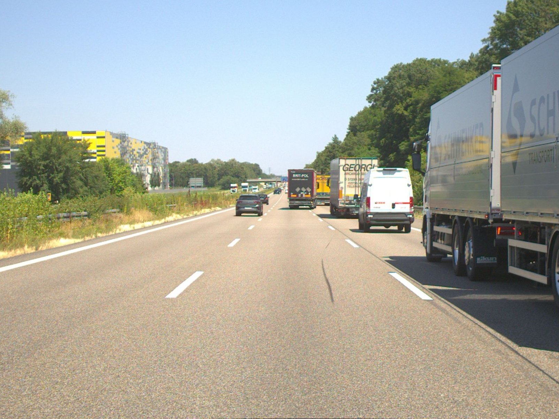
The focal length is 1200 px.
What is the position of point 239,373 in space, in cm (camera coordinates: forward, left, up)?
(1032, 35, -140)

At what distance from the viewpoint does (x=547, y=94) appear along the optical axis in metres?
15.5

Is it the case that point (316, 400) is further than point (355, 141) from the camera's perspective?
No

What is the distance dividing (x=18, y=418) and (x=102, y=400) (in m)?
0.82

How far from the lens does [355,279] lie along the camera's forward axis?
2163 cm

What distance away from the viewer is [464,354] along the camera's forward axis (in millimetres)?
11518

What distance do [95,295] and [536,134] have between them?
6856 mm

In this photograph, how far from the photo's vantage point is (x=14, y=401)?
8.87m

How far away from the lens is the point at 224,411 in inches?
333

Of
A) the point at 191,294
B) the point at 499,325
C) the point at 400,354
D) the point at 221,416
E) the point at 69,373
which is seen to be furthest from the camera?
the point at 191,294

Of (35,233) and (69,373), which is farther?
(35,233)

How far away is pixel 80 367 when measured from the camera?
10.5 m

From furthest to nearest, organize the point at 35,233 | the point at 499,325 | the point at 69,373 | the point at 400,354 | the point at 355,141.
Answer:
the point at 355,141, the point at 35,233, the point at 499,325, the point at 400,354, the point at 69,373

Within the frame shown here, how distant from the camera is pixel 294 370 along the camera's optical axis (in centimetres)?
1042

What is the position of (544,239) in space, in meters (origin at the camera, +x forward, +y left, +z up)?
(16.49, -3.66, -0.41)

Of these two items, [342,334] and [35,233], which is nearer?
[342,334]

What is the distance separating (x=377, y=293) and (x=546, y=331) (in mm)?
5227

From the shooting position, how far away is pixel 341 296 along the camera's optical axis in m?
17.9

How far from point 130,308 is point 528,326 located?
5.23m

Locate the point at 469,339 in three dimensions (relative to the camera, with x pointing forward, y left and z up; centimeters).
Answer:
(1273, -202, -138)

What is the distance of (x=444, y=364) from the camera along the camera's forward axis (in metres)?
10.8

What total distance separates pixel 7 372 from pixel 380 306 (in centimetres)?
713

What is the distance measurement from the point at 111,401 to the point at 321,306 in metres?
7.58
